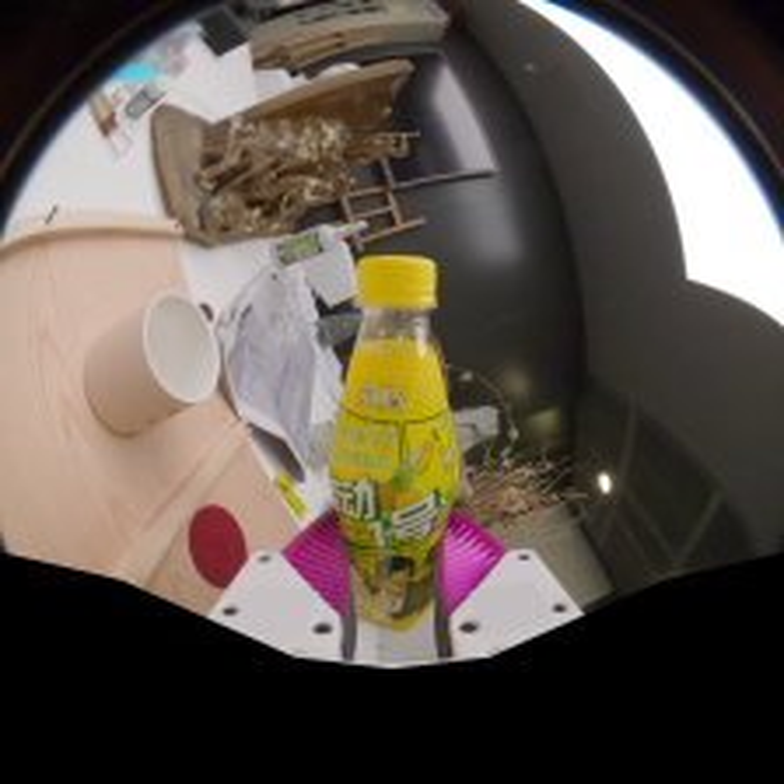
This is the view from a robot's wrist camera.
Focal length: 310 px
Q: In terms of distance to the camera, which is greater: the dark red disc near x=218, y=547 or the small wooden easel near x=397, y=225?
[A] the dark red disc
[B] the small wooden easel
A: [B] the small wooden easel
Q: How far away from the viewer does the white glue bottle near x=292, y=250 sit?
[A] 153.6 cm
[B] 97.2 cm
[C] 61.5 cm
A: [C] 61.5 cm
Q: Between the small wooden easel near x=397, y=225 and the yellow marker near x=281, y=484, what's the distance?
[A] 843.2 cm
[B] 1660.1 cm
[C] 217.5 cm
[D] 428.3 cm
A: [C] 217.5 cm
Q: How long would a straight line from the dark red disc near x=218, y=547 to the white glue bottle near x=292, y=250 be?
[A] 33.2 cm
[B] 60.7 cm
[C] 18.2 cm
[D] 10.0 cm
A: [B] 60.7 cm
